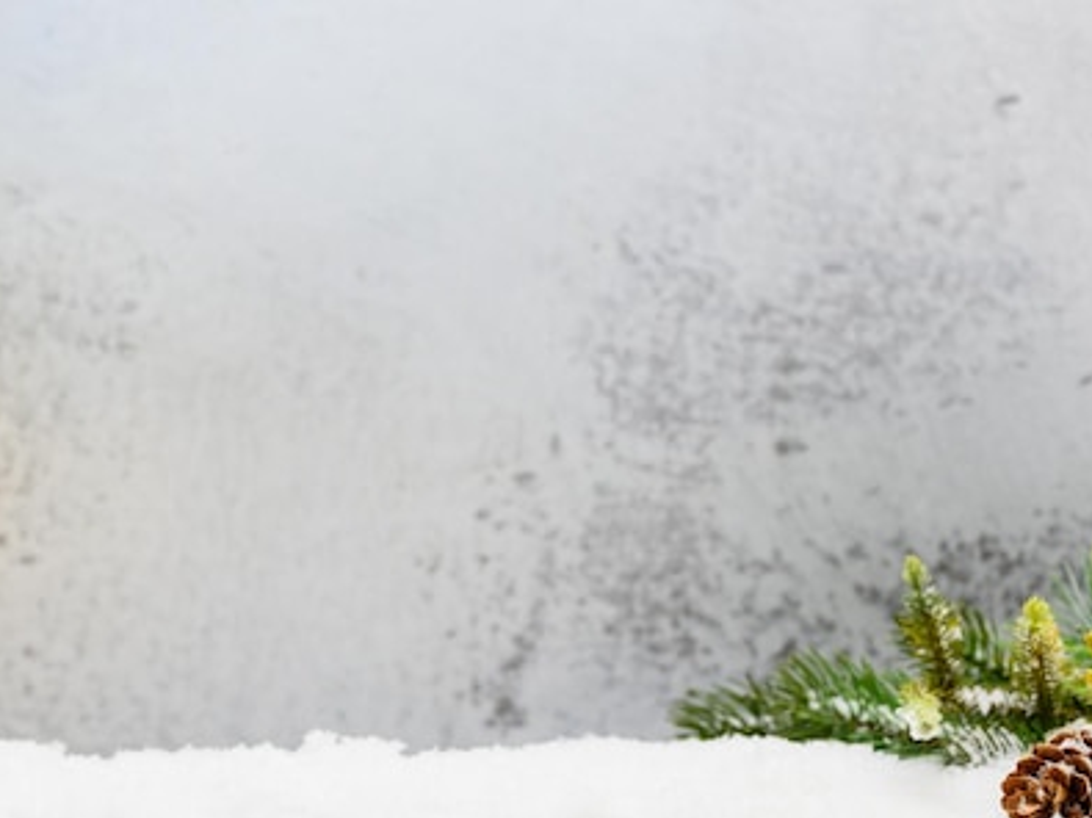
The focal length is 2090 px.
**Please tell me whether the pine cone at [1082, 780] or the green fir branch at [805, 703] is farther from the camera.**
green fir branch

